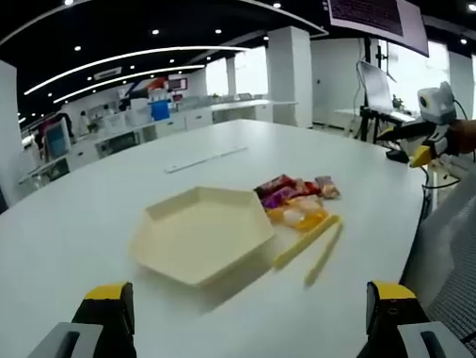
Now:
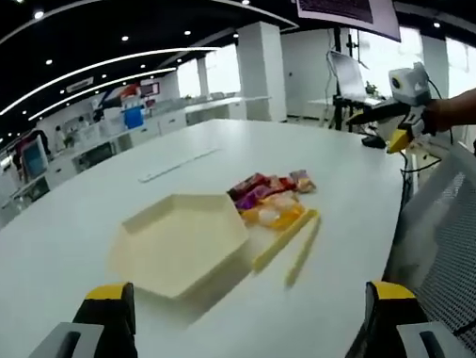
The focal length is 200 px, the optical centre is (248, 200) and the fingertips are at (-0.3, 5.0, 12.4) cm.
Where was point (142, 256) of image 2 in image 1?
[165, 243]
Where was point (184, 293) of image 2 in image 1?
[204, 282]
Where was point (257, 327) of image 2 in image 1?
[273, 322]
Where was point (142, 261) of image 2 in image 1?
[165, 247]
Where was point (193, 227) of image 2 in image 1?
[217, 220]
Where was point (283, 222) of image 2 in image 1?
[307, 224]
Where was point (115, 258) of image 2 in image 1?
[137, 243]
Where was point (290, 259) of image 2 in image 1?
[311, 260]
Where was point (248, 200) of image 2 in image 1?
[274, 199]
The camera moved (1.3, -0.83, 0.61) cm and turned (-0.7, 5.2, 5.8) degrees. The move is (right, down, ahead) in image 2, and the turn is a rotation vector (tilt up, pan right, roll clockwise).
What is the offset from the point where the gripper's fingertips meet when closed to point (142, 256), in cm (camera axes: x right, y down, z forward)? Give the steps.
In image 1: (165, 243)
Lens distortion: too large to triangulate
Estimated depth ≈ 26.1 cm
Right of the camera ≈ -15.9 cm
Down from the camera ≈ 8.5 cm
From the fingertips = (right, down, depth) − fingertips = (-15.9, 8.5, 26.1) − (-0.3, 5.0, 12.4) = (-15.6, 3.5, 13.7) cm
Between the fingers? no
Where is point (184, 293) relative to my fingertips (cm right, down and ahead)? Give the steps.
In image 1: (204, 282)
Lens distortion: too large to triangulate
Estimated depth ≈ 18.6 cm
Right of the camera ≈ -6.7 cm
Down from the camera ≈ 9.8 cm
From the fingertips = (right, down, depth) − fingertips = (-6.7, 9.8, 18.6) − (-0.3, 5.0, 12.4) = (-6.4, 4.8, 6.2) cm
Between the fingers? no
